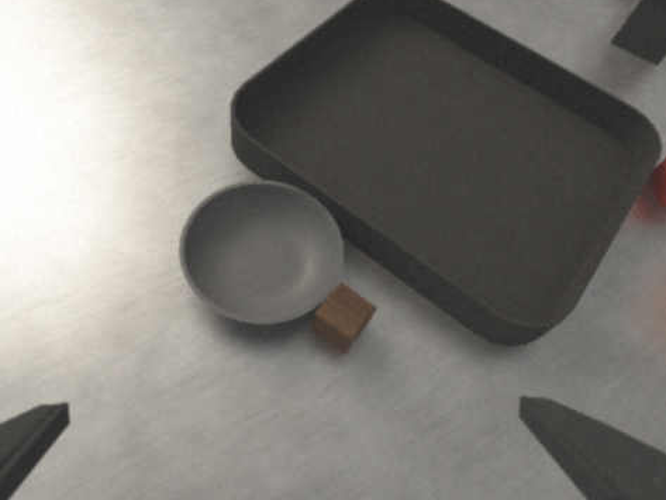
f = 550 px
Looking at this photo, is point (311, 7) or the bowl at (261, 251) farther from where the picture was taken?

point (311, 7)

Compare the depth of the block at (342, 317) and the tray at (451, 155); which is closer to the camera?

the block

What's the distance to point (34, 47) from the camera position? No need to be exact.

45 cm

